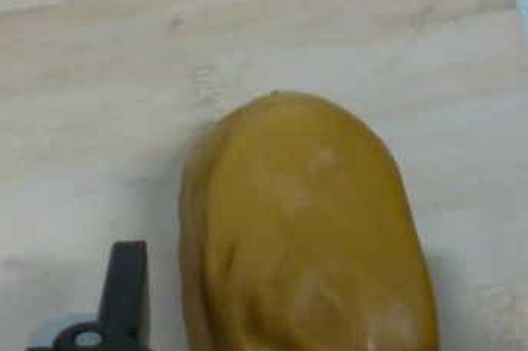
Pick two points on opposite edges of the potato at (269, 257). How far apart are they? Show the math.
True size ~ 4.9 cm
Endpoints: (180, 267), (419, 242)
Apparent size = sqrt((419 - 180)**2 + (267 - 242)**2) = 240 px
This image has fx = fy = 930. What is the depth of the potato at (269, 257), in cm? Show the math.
Depth = focal length * true size / apparent size = 930 * 4.9 / 240 = 19.0 cm
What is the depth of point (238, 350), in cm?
17.5
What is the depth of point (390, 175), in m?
0.187
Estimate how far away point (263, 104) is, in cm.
19.1
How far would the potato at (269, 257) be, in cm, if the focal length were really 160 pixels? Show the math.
Depth = focal length * true size / apparent size = 160 * 4.9 / 240 = 3.3 cm
